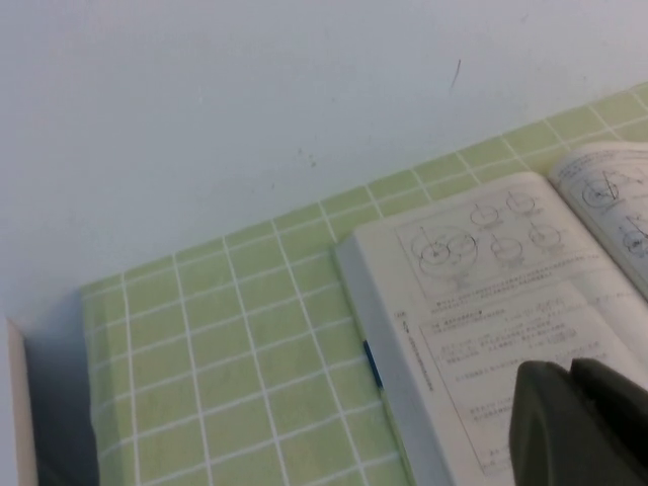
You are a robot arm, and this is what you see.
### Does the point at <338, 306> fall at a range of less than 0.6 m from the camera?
yes

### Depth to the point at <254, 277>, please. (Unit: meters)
about 0.503 m

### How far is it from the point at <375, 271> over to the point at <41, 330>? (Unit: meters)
about 0.297 m

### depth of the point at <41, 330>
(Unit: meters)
about 0.536 m

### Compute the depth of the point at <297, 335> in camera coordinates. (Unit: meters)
about 0.458 m

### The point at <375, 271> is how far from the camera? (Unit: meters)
about 0.472 m

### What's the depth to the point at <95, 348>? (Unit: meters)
about 0.482 m

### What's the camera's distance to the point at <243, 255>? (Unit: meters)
about 0.522 m

